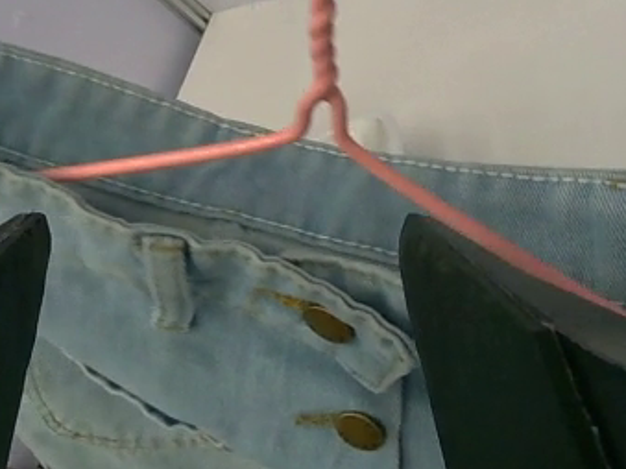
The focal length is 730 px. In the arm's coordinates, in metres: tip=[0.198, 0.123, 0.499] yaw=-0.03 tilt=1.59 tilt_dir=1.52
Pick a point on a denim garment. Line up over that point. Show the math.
Denim garment: at (183, 276)
Spot straight below the gripper: below the image
Offset right in the image ≈ -0.054 m
Offset up in the image ≈ 0.032 m
Image right, in the arm's axes = (cos(yaw), sin(yaw)) = (cos(-0.03), sin(-0.03)) = (1.000, -0.030)
Image up, in the arm's axes = (-sin(yaw), cos(yaw)) = (0.030, 1.000)
Move = offset right × image right + offset up × image up = -0.054 × (1.000, -0.030) + 0.032 × (0.030, 1.000) = (-0.053, 0.034) m
Goal = tip + move = (0.198, 0.123) + (-0.053, 0.034) = (0.145, 0.157) m
Distance to move = √((-0.053)² + 0.034²) = 0.063 m
Lined up to begin with (within 0.02 m)? 0.063 ≥ 0.02, so no
